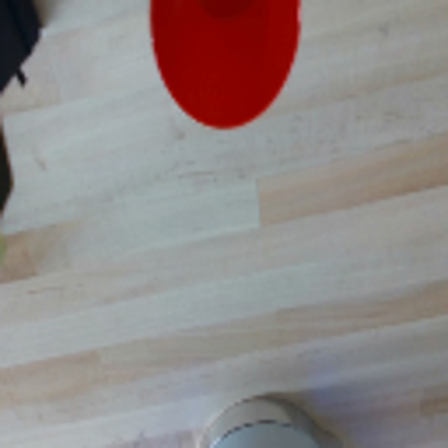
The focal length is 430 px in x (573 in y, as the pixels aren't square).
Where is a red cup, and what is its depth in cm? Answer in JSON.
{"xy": [225, 57], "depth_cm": 25.5}
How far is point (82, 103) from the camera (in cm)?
30.7
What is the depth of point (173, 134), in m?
0.318
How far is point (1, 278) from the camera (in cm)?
36.7
